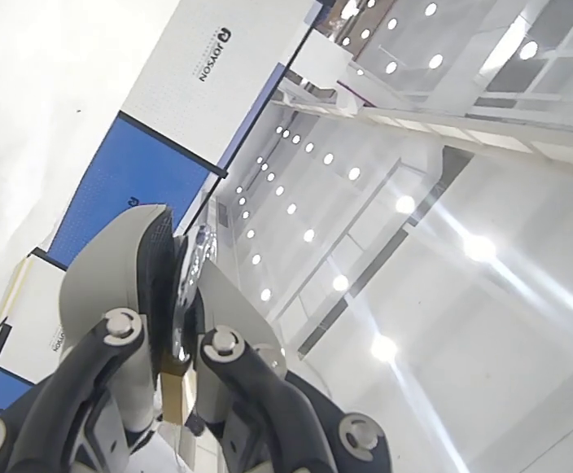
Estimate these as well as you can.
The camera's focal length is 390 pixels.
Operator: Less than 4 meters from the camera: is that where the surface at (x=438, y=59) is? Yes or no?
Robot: no
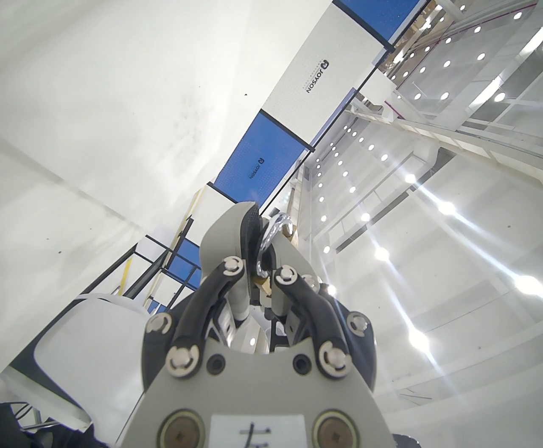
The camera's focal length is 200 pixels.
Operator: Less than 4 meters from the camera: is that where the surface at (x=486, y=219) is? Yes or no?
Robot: no
